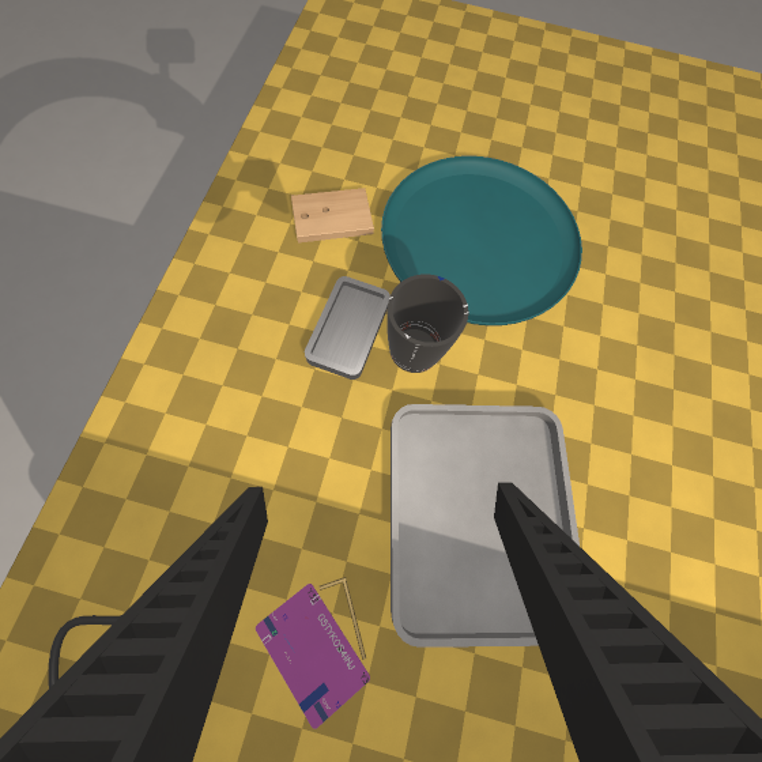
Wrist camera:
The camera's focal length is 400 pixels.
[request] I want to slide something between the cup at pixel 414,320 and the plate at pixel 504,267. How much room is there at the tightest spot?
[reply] approximately 15 mm
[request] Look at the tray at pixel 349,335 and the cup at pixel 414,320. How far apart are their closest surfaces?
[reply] approximately 14 mm
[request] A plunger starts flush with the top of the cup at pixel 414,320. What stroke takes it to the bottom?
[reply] approximately 82 mm
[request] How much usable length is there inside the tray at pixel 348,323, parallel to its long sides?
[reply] approximately 88 mm
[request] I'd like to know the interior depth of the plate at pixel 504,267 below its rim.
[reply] approximately 12 mm
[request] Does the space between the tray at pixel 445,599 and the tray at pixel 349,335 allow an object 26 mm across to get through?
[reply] yes
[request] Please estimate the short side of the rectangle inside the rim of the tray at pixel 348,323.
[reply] approximately 46 mm
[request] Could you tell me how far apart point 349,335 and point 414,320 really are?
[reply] approximately 67 mm
